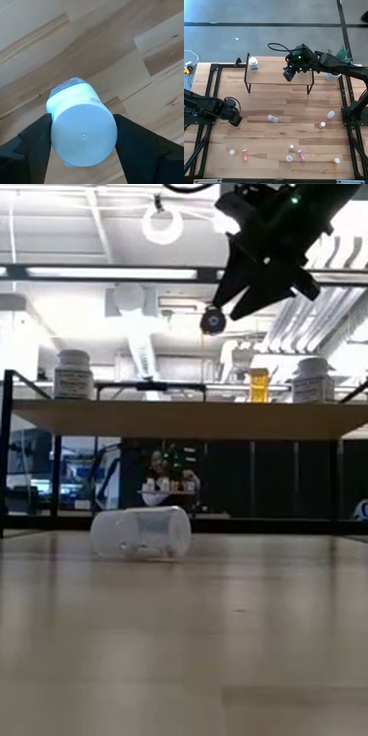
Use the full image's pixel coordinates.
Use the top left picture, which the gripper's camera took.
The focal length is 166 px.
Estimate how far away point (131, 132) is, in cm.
8.0
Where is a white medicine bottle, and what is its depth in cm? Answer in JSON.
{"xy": [81, 130], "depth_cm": 9.2}
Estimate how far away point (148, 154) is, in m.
0.067
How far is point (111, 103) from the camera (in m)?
0.180
